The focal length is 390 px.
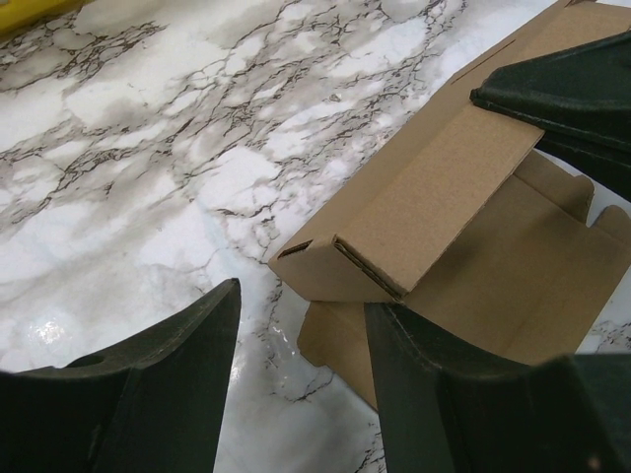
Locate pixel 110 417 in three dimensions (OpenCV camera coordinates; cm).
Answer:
(-3.1, 2.6, 5.7)

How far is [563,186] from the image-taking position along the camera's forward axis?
7.95 inches

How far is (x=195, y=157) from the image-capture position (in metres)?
0.206

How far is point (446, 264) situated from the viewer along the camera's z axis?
18.6cm

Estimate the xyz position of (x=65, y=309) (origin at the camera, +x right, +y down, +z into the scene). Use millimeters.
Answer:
(-117, 32, 177)

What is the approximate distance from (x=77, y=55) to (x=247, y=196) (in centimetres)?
14.3

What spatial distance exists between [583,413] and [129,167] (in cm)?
21.7

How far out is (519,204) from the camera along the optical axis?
0.199 meters

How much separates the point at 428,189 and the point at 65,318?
0.556ft

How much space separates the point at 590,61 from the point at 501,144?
35 mm

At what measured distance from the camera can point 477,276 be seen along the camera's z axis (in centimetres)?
18.5

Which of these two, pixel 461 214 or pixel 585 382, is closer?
pixel 585 382

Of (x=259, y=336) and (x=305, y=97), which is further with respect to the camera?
(x=305, y=97)

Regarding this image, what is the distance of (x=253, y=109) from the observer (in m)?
0.218

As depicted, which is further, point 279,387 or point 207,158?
point 207,158

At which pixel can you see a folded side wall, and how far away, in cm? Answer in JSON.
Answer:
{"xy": [434, 197], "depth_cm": 10.5}

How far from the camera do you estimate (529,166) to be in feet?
0.680

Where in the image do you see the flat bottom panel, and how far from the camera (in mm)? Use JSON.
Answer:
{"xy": [335, 340], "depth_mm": 172}

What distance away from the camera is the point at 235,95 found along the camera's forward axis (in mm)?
221
